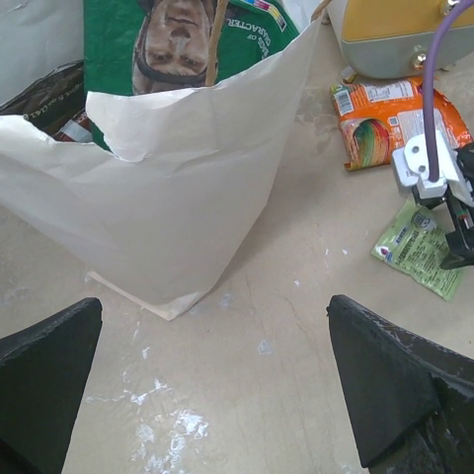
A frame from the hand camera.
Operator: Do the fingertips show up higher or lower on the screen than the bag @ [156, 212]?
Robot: Lower.
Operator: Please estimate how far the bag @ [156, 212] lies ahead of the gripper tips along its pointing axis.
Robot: Approx. 0.115 m.
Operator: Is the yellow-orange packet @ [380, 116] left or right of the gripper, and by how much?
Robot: Right 0.200 m.
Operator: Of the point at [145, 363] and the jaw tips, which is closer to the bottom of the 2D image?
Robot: The point at [145, 363].
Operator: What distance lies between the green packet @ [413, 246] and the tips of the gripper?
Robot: Approx. 0.388 m.
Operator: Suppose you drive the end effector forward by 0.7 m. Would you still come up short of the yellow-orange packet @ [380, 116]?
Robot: No.
